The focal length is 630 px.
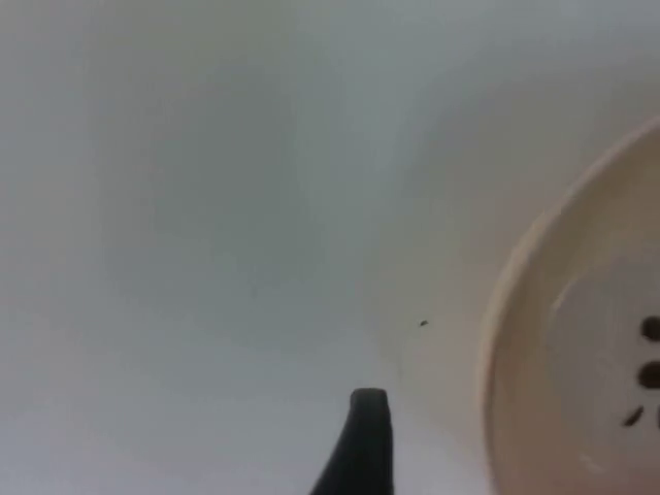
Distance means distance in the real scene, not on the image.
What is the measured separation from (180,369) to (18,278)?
59 mm

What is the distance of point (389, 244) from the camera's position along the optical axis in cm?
21.0

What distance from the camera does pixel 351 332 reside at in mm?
211

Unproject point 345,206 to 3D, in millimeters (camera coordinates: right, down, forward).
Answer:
(4, -17, 208)

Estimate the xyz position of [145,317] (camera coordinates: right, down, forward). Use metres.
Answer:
(-0.061, 0.019, 0.207)

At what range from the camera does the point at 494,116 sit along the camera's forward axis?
209 millimetres

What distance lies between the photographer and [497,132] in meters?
0.21

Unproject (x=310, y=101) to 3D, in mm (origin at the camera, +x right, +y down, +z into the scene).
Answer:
(-8, -51, 205)

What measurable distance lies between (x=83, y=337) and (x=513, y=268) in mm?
142

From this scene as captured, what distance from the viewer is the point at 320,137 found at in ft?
0.68

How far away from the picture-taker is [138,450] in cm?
20.9

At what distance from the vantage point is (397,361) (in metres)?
0.21

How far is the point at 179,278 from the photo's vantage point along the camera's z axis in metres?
0.21

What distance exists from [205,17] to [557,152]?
12.2cm

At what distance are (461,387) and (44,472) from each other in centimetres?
14.0

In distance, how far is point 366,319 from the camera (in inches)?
8.29

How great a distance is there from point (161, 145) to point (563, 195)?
0.13 m

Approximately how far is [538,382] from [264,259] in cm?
10.0
